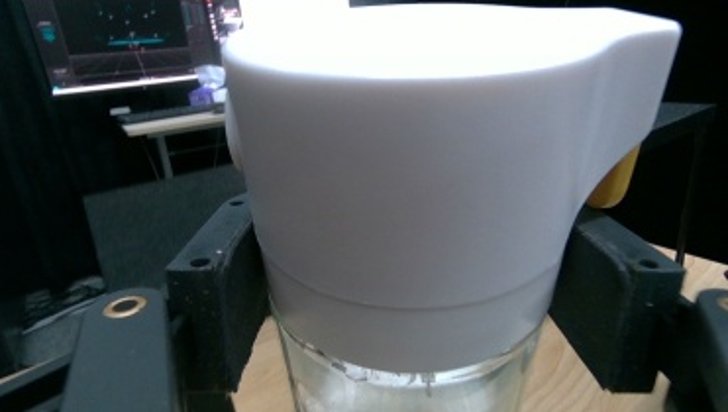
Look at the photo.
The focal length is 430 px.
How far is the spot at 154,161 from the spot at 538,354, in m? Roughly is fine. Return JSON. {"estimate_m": 1.8}
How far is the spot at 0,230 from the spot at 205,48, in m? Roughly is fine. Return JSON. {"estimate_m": 1.0}
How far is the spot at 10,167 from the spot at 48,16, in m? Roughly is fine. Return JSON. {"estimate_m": 0.6}
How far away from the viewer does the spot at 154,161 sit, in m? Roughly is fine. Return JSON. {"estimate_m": 1.8}
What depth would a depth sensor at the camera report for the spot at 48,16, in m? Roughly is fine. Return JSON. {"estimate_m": 1.4}
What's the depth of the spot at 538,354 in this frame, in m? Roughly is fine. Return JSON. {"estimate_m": 0.4}
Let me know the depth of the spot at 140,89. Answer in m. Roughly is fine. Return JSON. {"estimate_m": 1.6}
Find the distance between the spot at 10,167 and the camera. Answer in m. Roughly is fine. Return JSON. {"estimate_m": 1.6}
